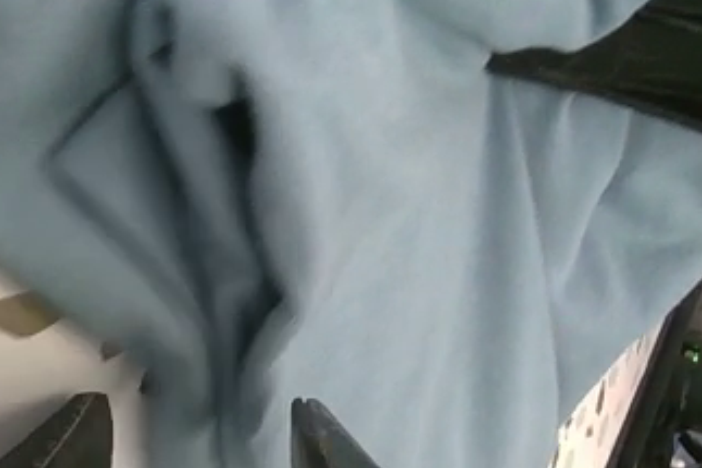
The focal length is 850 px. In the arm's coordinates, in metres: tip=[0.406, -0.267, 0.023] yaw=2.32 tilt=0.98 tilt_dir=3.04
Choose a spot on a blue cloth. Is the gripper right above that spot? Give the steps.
Blue cloth: pixel (177, 1)
Going straight down, the gripper lands at: (137, 388)
Offset right in the picture: about -0.011 m, ignoring height (the point only appears right of the landing spot because of the viewpoint)
Offset up in the picture: about 0.068 m
Picture right, in the arm's axes = (cos(yaw), sin(yaw)) = (cos(2.32), sin(2.32)) = (-0.681, 0.732)
Picture up, in the arm's axes = (-sin(yaw), cos(yaw)) = (-0.732, -0.681)
Move = offset right * picture right + offset up * picture up = -0.011 * (-0.681, 0.732) + 0.068 * (-0.732, -0.681) = (-0.042, -0.054) m
Target = tip + move = (0.406, -0.267) + (-0.042, -0.054) = (0.364, -0.321) m
Length of the move = sqrt((-0.042)^2 + (-0.054)^2) = 0.068 m
Lined up (within 0.02 m)? 0.068 >= 0.02, so no
